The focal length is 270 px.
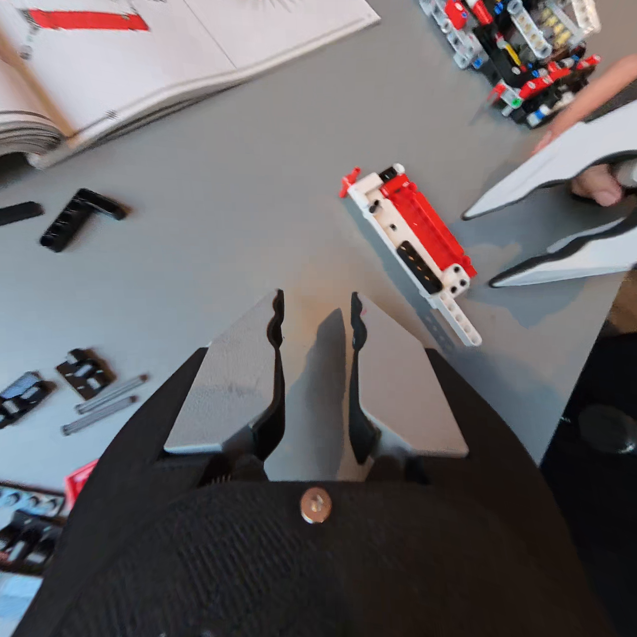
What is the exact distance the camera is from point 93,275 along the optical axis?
0.491ft

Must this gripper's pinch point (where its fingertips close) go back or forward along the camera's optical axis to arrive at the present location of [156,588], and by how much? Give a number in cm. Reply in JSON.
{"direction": "back", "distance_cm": 11.2}

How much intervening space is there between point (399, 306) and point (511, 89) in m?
0.196

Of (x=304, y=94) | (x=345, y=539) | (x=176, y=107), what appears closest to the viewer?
(x=345, y=539)

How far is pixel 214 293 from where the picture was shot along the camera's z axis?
16.1 centimetres

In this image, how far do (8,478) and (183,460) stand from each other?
14.3 centimetres

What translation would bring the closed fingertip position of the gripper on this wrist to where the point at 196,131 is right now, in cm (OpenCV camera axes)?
(-8.0, -10.8, 2.3)

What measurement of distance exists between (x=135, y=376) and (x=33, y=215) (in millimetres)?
105

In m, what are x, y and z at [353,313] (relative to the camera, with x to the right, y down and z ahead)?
(0.016, -0.002, 0.125)

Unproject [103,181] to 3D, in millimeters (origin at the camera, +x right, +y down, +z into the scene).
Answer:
(-128, -81, 159)

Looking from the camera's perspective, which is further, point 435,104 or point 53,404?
point 435,104

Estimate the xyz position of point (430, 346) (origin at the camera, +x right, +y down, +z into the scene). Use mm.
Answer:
(76, 19, 182)

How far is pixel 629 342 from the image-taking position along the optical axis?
9.01 inches

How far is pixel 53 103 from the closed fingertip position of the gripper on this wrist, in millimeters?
186

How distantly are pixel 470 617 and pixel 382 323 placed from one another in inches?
3.10

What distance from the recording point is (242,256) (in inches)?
6.61

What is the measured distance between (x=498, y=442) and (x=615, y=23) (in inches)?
18.94

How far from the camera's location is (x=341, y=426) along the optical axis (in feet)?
0.531

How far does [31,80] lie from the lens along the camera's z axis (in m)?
0.152

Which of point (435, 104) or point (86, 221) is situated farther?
point (435, 104)

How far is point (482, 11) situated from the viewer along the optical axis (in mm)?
229

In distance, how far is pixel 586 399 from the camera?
0.206 meters

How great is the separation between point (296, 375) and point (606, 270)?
186 mm

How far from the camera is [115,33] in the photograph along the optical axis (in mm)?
165

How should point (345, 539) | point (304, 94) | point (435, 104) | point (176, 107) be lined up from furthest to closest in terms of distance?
point (435, 104) > point (304, 94) > point (176, 107) > point (345, 539)

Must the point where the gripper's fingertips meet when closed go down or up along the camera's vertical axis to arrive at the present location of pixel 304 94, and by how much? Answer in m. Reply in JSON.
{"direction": "up", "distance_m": 0.149}

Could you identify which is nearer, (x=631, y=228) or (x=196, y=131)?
(x=631, y=228)
